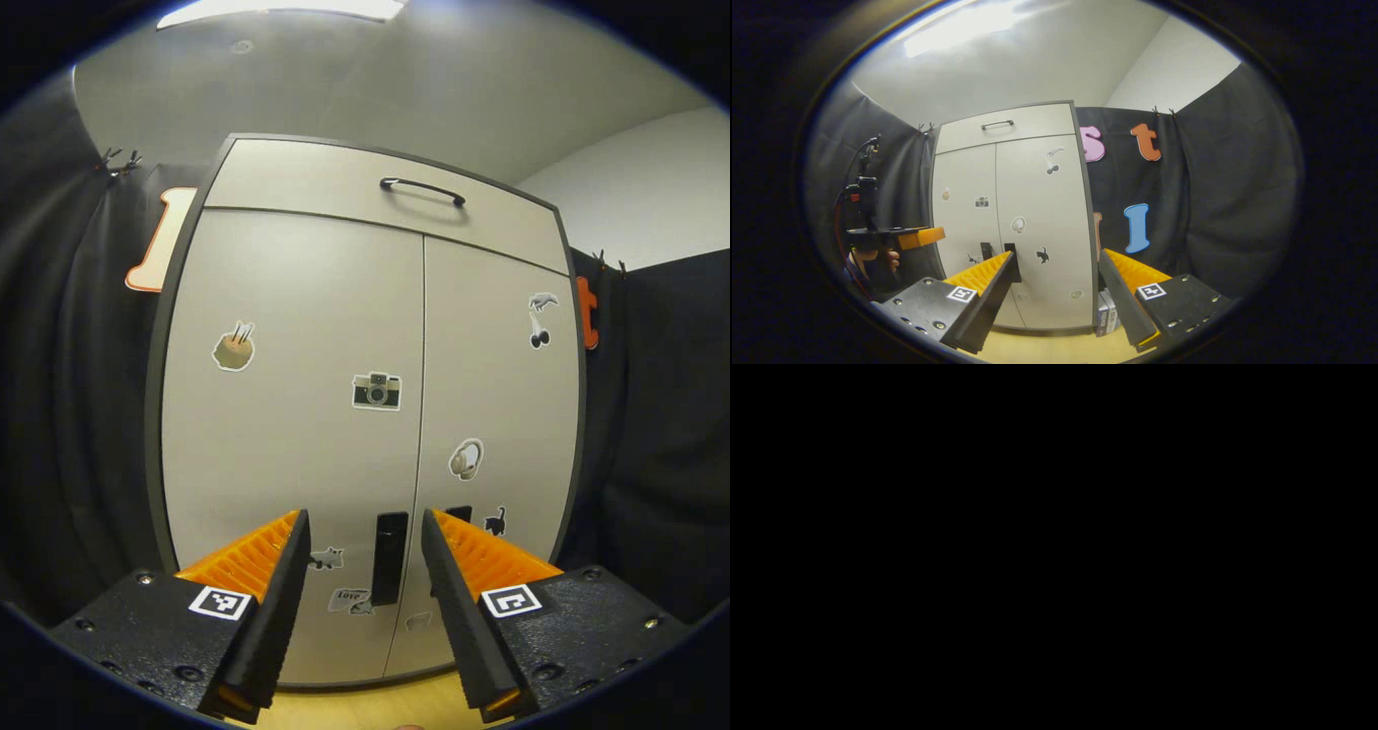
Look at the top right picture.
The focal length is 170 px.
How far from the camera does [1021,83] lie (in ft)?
5.893

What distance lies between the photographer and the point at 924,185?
658 millimetres

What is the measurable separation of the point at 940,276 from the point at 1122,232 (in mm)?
1035

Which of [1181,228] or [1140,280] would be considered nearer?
[1140,280]

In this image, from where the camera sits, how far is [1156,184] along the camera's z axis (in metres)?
0.794

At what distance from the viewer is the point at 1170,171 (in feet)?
2.574

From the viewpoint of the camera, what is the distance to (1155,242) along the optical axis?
736 millimetres

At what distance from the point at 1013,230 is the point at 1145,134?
96.1 centimetres

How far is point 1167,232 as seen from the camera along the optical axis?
0.722m

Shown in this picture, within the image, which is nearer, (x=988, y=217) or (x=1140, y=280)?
(x=1140, y=280)

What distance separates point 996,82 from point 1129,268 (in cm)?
242.4

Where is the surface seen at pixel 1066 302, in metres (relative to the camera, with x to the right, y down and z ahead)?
(0.031, 0.396, 0.370)

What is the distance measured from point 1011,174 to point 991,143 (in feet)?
0.481

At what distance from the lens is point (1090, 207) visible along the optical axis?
0.438 m

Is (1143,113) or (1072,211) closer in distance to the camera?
(1072,211)

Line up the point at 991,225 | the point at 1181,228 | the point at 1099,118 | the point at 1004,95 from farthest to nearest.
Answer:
the point at 1004,95 > the point at 1099,118 > the point at 1181,228 > the point at 991,225

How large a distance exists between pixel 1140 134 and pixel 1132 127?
8.0 cm

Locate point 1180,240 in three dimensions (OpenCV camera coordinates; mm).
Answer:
(754, 373, 715)

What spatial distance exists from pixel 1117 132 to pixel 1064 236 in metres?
0.777

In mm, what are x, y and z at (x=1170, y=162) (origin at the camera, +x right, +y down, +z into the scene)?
(688, -162, 799)

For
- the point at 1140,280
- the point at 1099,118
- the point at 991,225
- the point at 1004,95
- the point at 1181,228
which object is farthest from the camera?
the point at 1004,95

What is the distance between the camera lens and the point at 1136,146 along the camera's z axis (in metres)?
0.846

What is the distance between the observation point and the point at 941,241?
39.0 centimetres
